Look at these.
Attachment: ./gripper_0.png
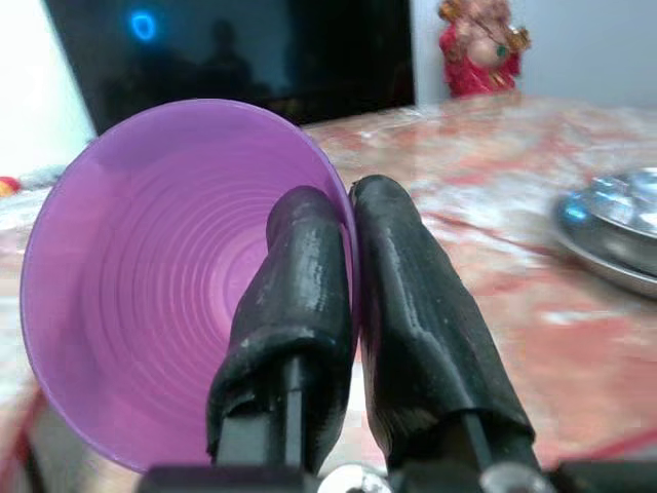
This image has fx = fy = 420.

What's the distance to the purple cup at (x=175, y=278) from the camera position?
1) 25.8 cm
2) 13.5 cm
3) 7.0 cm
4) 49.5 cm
2
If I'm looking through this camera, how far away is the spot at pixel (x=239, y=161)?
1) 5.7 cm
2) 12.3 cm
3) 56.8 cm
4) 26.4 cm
2
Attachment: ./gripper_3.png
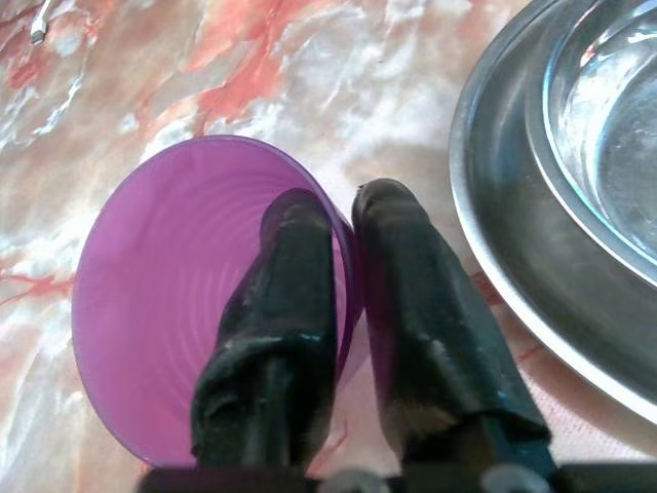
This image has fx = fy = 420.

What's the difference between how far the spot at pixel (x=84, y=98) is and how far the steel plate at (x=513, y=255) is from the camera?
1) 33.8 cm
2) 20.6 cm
2
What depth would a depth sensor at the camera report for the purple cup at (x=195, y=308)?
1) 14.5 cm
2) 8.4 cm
1
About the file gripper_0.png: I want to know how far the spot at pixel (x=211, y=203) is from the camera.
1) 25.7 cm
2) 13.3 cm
2
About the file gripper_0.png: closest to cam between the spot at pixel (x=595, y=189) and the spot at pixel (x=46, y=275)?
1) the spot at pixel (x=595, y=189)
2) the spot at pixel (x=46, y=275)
2
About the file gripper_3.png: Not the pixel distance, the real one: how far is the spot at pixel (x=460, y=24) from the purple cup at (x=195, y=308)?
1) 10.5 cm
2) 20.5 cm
2
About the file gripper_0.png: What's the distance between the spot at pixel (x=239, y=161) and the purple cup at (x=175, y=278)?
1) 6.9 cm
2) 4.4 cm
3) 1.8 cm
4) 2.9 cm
2
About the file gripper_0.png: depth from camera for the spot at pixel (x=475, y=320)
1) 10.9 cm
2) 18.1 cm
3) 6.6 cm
3
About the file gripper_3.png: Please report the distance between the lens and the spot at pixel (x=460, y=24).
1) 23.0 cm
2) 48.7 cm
1
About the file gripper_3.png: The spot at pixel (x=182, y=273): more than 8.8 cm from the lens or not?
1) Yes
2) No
1
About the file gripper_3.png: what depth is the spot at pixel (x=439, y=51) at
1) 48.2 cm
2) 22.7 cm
2
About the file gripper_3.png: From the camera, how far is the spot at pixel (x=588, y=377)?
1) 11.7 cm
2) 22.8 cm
1
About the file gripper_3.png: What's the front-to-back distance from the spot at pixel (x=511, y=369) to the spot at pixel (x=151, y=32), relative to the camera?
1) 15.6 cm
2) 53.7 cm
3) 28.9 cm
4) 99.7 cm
3
